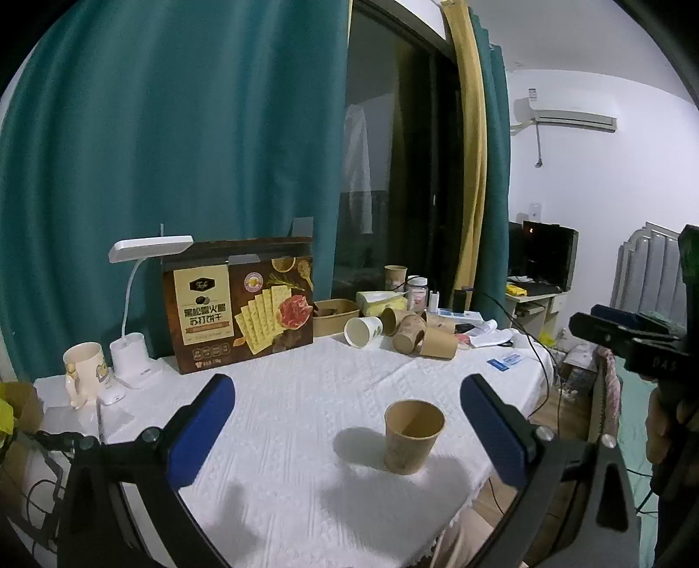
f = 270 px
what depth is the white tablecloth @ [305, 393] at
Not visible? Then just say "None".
Estimated at 47.3 cm.

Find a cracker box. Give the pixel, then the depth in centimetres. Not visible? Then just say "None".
[238, 313], 53.3 cm

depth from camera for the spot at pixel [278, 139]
Approximately 58.7 cm.

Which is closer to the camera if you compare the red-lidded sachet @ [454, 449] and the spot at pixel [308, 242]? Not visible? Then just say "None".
None

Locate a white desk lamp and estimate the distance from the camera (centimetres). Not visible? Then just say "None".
[130, 349], 41.5 cm

